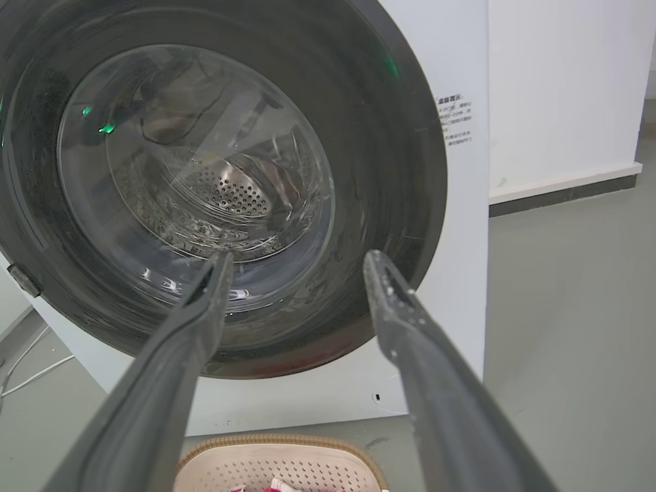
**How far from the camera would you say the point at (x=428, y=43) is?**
27.4 cm.

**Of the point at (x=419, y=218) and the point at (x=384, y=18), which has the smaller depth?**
The point at (x=384, y=18) sits closer.

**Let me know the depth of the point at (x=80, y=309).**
39.6 cm or so.

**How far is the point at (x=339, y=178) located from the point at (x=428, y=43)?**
They're about 12.8 cm apart.

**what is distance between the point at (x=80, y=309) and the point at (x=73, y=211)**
approx 13.2 cm

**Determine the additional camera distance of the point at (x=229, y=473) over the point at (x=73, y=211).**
About 14.5 cm.

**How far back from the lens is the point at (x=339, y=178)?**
The camera is 31.9 cm from the point at (x=339, y=178).

